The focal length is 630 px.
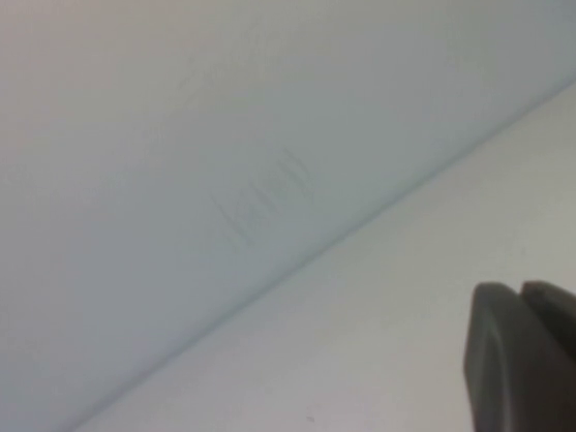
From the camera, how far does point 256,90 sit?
661 mm

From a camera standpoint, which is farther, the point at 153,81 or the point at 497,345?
the point at 153,81

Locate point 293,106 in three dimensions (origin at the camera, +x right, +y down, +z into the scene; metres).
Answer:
(0.006, -0.118, 0.675)

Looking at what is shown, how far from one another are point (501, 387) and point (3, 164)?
648 mm

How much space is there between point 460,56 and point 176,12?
30.6 centimetres

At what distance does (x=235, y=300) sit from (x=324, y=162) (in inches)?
7.88

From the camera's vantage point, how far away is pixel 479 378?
0.115m

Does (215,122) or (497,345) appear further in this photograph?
(215,122)

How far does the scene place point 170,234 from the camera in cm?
71.0

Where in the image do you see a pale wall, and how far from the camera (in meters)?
(158,111), 0.653 meters

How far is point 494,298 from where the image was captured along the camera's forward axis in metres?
0.112

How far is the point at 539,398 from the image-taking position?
3.00 inches

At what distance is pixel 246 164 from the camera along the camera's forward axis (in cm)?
69.1

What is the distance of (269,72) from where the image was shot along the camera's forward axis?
2.153 ft

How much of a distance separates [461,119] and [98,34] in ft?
1.314

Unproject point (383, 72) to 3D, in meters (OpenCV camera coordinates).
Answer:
(0.102, -0.154, 0.678)

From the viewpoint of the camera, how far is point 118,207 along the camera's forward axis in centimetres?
68.7
